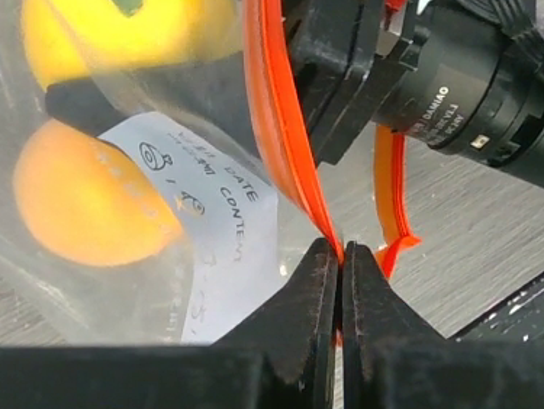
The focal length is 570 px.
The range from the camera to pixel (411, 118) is 0.188m.
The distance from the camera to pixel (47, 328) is 0.340m.
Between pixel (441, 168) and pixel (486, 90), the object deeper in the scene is pixel (441, 168).
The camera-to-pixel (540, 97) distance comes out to 0.178m.
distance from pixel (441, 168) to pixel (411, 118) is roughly 0.232m
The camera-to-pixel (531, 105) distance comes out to 0.178m.
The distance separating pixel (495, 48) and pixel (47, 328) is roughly 0.284m.
